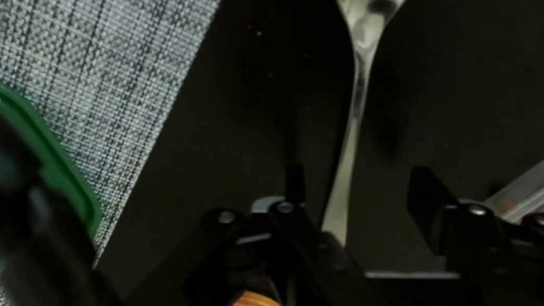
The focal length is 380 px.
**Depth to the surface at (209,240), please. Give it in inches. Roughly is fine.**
4 in

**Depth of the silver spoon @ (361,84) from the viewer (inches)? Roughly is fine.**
6 in

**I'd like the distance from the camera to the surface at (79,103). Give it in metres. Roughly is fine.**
0.16 m

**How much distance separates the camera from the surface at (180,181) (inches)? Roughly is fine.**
7 in

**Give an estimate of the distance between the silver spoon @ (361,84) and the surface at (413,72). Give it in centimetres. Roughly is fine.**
2 cm

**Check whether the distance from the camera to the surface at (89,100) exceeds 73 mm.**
yes

